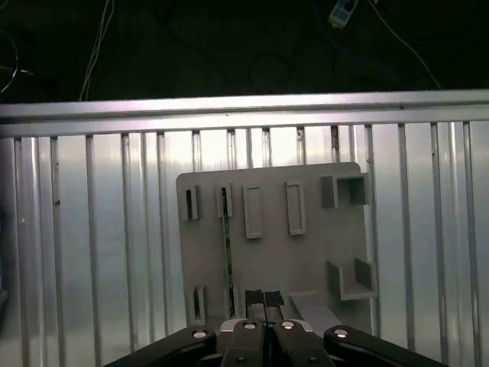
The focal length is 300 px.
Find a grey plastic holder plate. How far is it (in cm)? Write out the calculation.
Position in the image: (296, 215)
Endpoints: (183, 259), (365, 246)
Size in the image = √((365 − 183)² + (259 − 246)²) = 182 px
Physical size ≈ 20.5 cm
Depth = focal length × physical size / size in the image = 300 × 20.5 / 182 = 33.8 cm
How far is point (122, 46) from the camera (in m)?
1.163
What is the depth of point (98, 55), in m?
1.161
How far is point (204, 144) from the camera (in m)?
0.344
